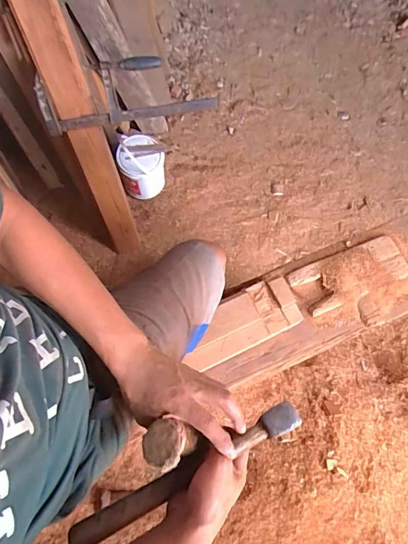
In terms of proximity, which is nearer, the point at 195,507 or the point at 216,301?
the point at 195,507

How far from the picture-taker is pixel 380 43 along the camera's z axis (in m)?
2.270

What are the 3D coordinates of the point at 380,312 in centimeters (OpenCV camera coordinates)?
(37.3, 8.6, 83.4)

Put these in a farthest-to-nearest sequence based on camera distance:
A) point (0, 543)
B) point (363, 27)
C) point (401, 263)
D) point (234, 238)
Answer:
point (363, 27) → point (234, 238) → point (401, 263) → point (0, 543)

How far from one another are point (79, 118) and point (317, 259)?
0.786 meters

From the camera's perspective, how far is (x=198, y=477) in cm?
44.8

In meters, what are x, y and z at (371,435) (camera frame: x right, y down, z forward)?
(0.463, 0.452, 1.090)

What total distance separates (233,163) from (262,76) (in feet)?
1.774

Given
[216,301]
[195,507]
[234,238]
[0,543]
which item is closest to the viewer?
[0,543]

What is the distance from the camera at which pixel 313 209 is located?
1.657m

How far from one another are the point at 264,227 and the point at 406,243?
29.18 inches

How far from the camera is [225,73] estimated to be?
1979 mm

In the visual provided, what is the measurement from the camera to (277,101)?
191.9 cm

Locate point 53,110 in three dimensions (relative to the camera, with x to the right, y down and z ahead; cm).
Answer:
(-42.4, -45.7, 111.7)

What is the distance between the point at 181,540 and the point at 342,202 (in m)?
1.558

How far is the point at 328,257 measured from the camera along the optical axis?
86.1 centimetres

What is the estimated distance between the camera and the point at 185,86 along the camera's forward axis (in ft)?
6.254

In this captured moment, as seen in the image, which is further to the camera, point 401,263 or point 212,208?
point 212,208

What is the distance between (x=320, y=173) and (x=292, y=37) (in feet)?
2.831

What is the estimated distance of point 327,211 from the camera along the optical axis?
1.658 meters

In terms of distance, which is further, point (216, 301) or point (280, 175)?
point (280, 175)

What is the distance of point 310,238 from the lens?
162.0 centimetres

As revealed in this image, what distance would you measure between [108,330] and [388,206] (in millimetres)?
1537
